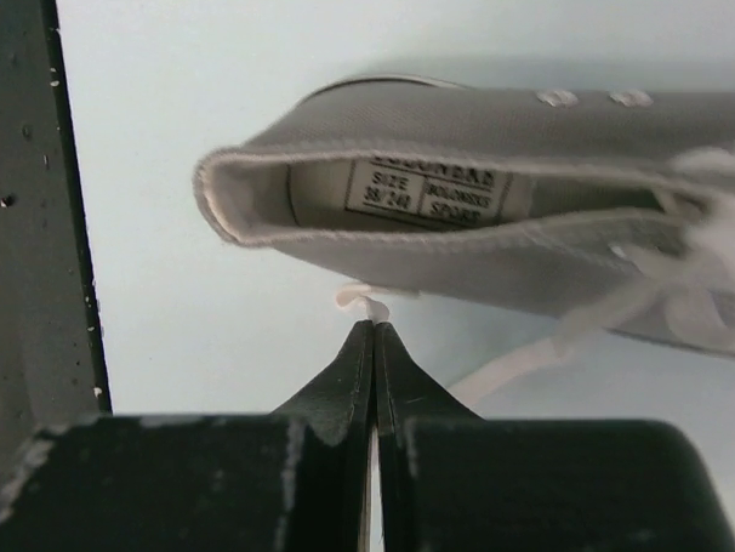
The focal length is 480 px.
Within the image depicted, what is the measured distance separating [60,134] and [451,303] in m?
0.168

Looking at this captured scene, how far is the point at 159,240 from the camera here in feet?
0.642

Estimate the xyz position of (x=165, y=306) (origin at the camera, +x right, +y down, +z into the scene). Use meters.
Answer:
(-0.087, 0.013, 0.205)

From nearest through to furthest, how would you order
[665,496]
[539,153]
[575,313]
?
[665,496]
[539,153]
[575,313]

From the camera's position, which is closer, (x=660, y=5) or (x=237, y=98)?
(x=660, y=5)

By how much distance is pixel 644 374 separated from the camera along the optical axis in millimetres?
178

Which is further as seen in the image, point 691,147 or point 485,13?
point 485,13

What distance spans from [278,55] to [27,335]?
0.172 metres

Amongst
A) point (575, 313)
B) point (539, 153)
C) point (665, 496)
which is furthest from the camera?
point (575, 313)

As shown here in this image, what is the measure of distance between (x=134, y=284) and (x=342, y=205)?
10.7 centimetres

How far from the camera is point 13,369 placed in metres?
0.226

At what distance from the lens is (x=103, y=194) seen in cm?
19.4

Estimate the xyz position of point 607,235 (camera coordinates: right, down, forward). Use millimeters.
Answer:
(57, -10, 112)

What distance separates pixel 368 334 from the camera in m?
0.131

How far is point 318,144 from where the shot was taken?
10.9 cm

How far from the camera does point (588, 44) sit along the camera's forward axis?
14.9cm

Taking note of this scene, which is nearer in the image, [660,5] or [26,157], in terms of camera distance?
[660,5]

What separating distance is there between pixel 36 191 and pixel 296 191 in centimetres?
12.2

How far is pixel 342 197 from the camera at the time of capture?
156mm

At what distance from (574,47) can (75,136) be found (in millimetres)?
187

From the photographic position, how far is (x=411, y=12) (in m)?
0.155

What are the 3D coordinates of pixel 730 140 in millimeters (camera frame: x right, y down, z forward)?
(86, -32, 110)
